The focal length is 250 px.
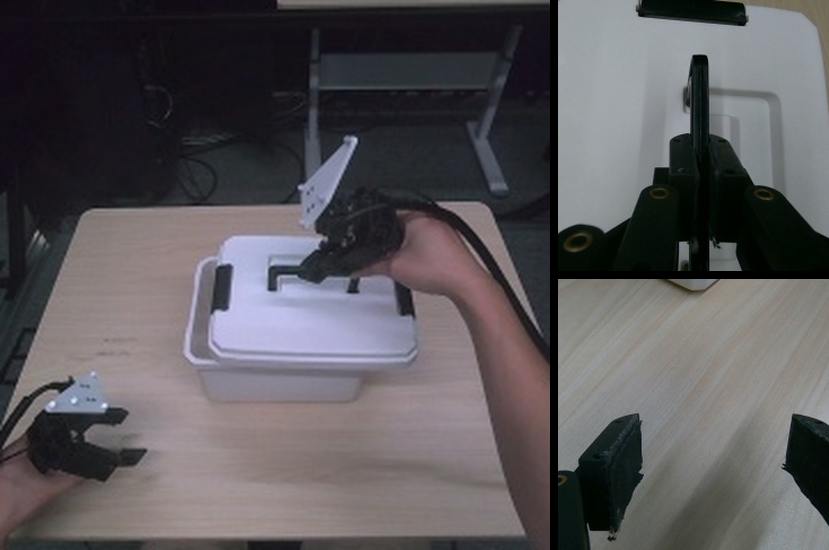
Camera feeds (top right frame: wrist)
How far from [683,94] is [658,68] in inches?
0.84

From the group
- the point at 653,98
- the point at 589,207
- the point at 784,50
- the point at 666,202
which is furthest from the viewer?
the point at 784,50

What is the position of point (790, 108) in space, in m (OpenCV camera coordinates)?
(0.058, -0.017, 0.153)

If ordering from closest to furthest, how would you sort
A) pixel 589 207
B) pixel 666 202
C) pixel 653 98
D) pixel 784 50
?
pixel 666 202 < pixel 589 207 < pixel 653 98 < pixel 784 50

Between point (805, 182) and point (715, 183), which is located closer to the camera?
point (715, 183)

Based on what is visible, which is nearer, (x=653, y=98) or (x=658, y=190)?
(x=658, y=190)

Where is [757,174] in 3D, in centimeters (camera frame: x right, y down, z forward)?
(3.8, 2.3, 15.1)

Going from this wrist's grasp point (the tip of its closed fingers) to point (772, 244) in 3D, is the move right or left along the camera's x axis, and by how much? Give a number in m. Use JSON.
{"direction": "right", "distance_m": 0.018}

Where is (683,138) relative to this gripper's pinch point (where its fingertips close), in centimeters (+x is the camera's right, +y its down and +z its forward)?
(-0.4, -0.5, -0.5)

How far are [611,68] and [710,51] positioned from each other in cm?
6.1

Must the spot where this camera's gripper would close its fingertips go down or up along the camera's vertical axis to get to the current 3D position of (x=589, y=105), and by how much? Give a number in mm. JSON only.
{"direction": "up", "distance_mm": 23}

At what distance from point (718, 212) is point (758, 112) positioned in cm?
9.4

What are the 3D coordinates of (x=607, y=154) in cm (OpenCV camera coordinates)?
(-4.5, 1.0, 12.3)

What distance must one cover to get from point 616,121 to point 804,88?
0.116 metres

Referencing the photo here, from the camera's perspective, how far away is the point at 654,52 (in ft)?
0.477

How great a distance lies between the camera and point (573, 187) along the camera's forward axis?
114mm

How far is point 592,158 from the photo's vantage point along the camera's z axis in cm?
12.1

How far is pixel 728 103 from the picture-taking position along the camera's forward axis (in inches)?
6.04

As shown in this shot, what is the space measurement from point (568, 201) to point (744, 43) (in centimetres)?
13.5

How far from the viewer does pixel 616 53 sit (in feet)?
0.458

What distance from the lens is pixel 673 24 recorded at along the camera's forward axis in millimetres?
153

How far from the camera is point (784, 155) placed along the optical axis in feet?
0.472

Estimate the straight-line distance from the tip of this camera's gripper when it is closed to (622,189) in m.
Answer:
0.041

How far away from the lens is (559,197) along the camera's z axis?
11.0cm

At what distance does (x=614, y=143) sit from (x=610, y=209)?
3.3 centimetres

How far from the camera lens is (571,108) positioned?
12.5 cm

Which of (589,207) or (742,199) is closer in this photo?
(742,199)
